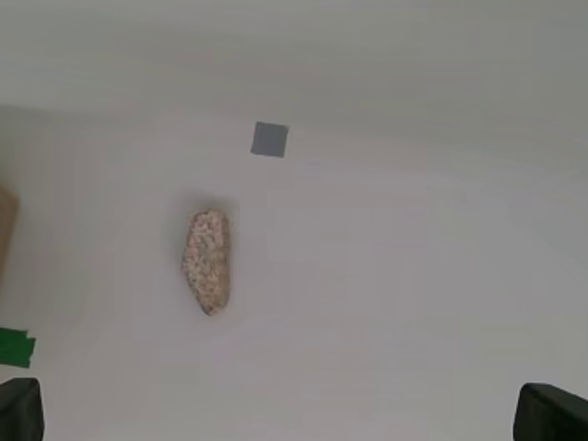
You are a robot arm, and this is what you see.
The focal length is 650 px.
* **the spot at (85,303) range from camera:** 18 inches.
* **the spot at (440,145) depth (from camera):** 20 inches.
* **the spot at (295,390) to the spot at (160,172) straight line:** 7 inches.
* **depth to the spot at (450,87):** 21 inches.
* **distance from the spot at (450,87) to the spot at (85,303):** 13 inches.
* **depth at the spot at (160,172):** 19 inches.
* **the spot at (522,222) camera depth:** 19 inches.
